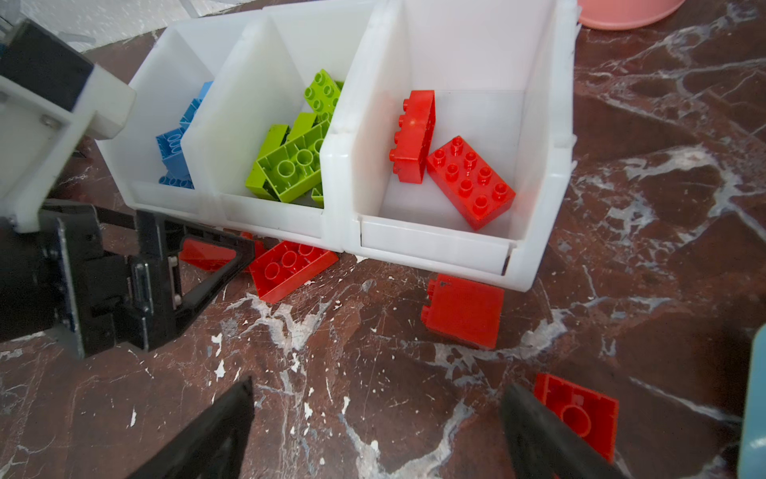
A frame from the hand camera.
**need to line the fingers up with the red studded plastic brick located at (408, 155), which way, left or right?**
right

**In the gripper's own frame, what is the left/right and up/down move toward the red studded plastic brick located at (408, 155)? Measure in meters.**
right: 0.03 m, up: 0.05 m

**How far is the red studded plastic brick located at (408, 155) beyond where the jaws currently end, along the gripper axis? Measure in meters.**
0.15 m

